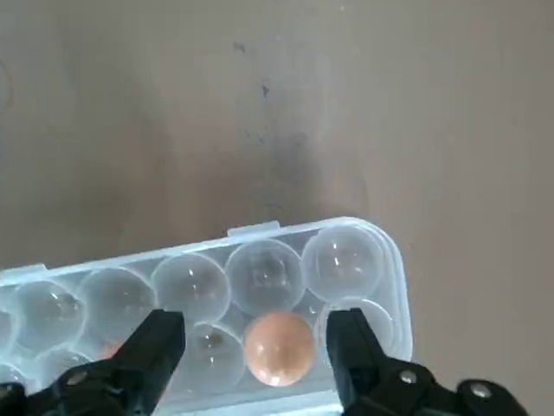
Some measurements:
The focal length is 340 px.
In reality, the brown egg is 4.1 cm wide.
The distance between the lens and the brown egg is 19.1 cm.
